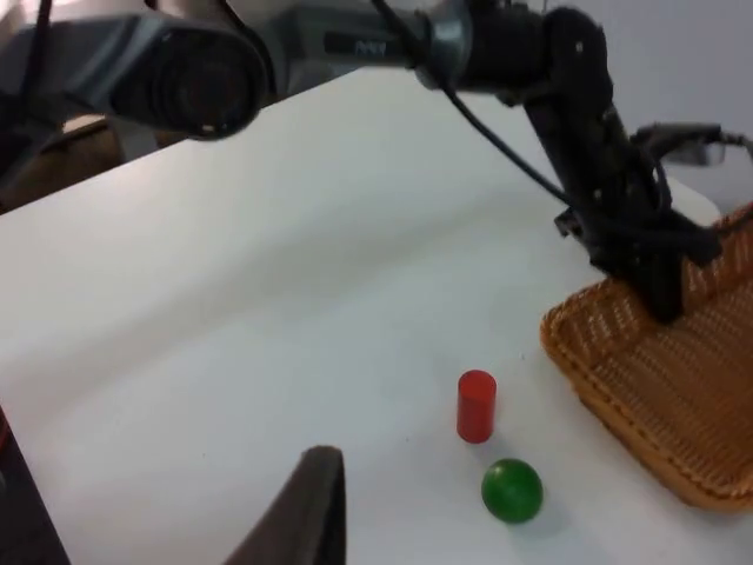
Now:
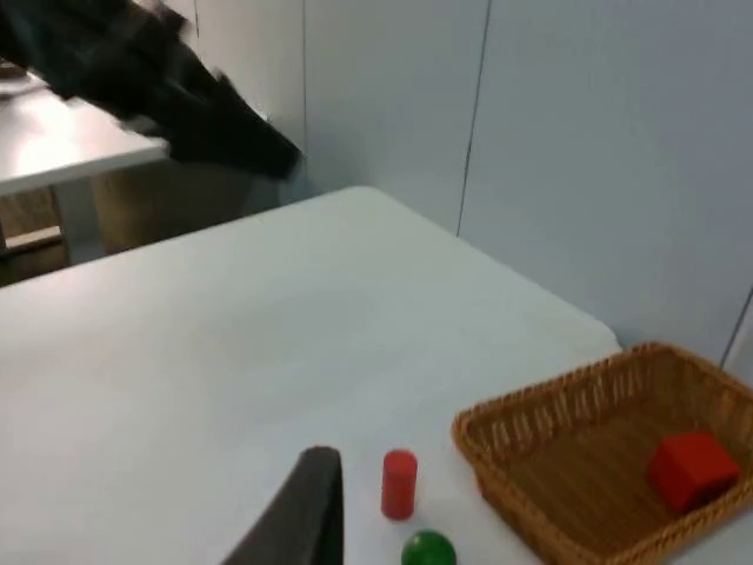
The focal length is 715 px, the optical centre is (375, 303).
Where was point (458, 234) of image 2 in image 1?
hidden
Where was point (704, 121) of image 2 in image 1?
out of view
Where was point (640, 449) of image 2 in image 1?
out of view
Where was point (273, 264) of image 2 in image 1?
[333, 143]
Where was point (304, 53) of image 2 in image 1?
out of view
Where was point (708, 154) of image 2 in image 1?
out of view
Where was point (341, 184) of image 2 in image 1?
hidden
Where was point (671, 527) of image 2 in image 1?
out of view
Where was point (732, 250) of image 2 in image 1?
out of view
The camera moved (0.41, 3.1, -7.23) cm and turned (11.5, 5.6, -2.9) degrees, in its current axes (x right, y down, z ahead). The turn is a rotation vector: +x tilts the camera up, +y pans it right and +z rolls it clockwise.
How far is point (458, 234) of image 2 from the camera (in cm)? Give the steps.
In image 1: hidden, so can't triangulate
Depth ≈ 105.3 cm
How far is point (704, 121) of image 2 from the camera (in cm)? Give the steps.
In image 1: out of view, so can't triangulate
Depth ≈ 70.2 cm
